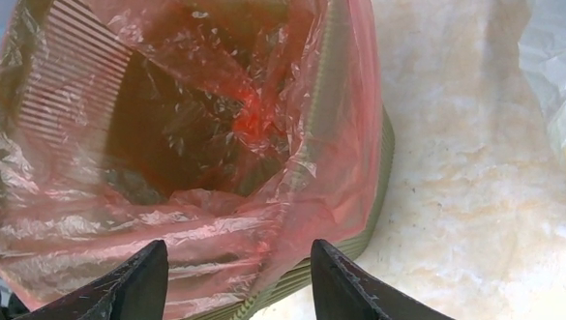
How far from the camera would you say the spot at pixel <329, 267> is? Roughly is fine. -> Depth: 12 cm.
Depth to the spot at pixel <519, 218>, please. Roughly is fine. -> Around 41 cm.
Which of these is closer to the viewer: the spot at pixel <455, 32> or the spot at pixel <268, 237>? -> The closer one is the spot at pixel <268, 237>.
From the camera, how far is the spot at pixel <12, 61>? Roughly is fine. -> 29 cm.
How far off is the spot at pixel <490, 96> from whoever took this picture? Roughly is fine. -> Somewhere near 44 cm.
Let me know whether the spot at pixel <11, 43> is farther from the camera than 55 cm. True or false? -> false
